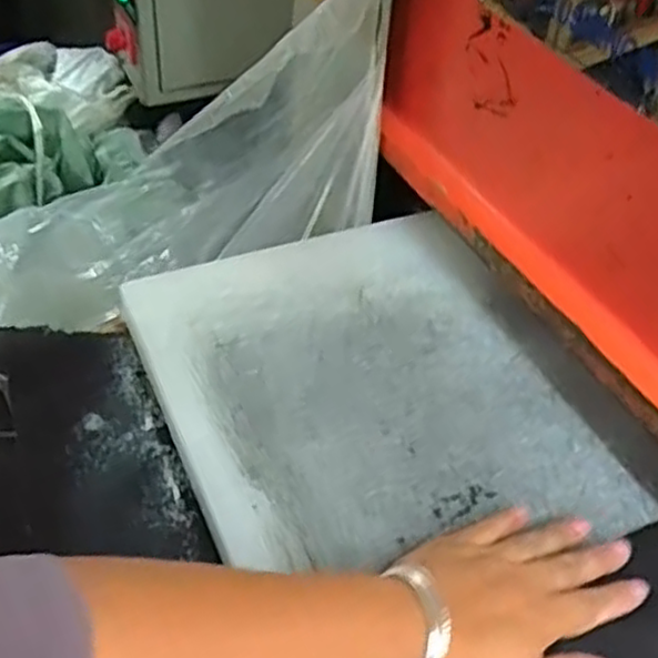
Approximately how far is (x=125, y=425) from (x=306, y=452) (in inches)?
5.60

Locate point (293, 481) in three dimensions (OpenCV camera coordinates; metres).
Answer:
(-0.023, 0.099, 0.509)

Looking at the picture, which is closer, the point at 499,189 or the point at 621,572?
the point at 621,572

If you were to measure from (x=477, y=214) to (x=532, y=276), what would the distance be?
7.6 cm

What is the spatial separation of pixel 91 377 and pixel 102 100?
88.4 cm

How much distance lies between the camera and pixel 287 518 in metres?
0.491

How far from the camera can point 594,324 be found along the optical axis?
52.9cm

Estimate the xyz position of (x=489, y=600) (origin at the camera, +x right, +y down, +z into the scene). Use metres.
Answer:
(0.086, 0.145, 0.419)

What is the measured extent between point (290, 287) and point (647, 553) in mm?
329

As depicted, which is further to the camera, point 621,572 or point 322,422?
point 322,422

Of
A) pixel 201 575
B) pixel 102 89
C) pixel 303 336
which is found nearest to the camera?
pixel 201 575

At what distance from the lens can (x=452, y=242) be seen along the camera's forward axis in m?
0.689

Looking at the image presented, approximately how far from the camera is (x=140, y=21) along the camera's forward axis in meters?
1.066

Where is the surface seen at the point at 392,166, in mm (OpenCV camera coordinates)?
(56, -143, 692)

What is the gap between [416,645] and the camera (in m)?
0.386

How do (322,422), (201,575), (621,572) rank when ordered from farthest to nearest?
(322,422) > (621,572) > (201,575)

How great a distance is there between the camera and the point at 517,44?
555 millimetres

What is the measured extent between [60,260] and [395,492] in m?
0.483

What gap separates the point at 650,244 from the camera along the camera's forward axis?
1.592ft

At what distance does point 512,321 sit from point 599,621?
0.254 metres

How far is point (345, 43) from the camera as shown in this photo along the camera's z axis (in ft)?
2.144

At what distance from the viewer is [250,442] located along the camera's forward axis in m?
0.522

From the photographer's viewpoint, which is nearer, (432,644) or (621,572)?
(432,644)
